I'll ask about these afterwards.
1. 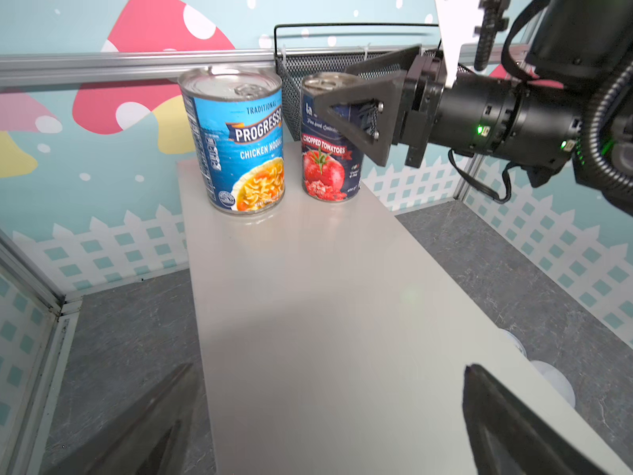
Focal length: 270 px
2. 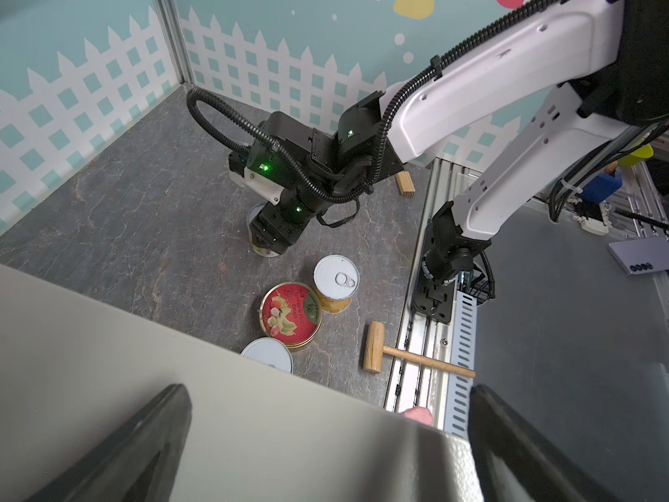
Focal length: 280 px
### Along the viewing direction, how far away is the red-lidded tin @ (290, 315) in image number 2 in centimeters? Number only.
44.0

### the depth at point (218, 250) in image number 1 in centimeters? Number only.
24.9

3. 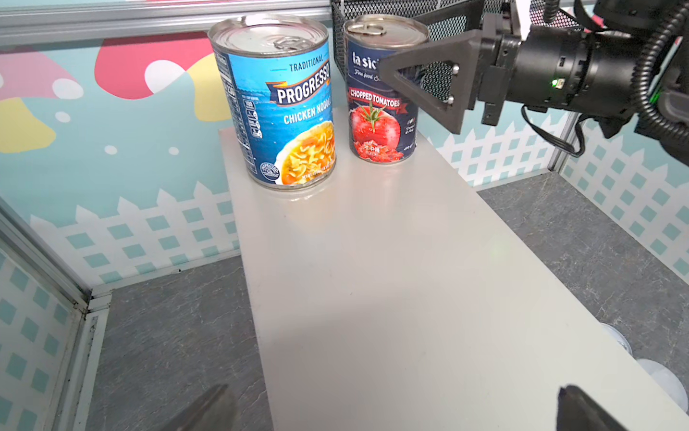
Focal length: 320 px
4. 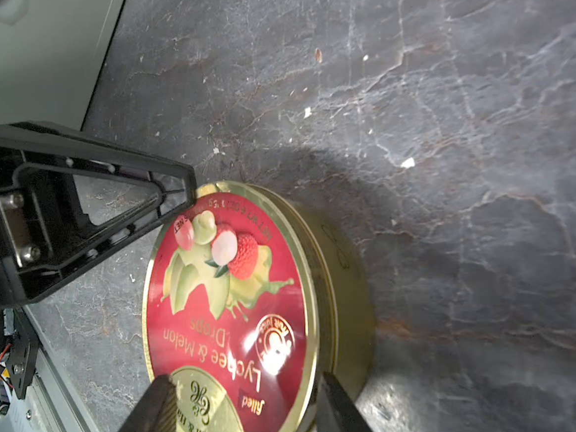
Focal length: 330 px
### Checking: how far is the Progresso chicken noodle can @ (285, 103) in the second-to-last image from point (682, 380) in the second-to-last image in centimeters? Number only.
73.8

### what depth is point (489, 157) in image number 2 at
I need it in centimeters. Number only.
68.8

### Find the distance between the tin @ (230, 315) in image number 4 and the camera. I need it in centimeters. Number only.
12.1

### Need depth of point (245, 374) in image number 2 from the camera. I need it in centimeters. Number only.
10.7

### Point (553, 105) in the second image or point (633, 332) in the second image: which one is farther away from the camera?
point (633, 332) in the second image

